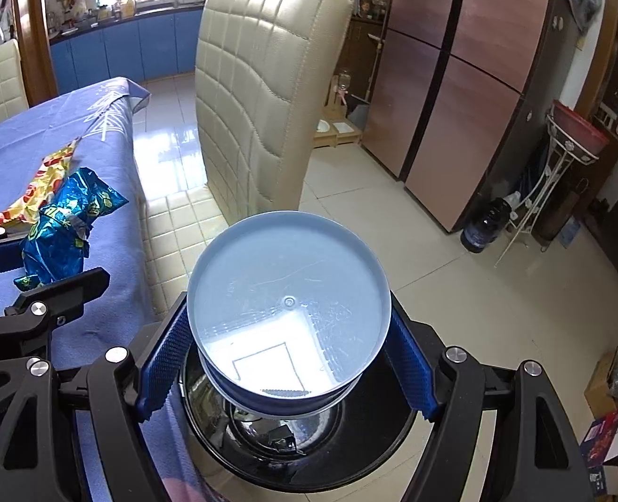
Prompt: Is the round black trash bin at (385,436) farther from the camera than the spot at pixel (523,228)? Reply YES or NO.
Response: NO

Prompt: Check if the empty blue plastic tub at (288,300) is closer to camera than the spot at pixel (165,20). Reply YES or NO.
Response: YES

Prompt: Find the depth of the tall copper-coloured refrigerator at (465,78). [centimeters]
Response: 94.0 cm

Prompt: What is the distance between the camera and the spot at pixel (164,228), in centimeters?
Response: 61.5 cm

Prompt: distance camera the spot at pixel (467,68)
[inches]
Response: 35.7 in

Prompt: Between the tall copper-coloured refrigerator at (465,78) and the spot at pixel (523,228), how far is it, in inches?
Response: 36.1 in

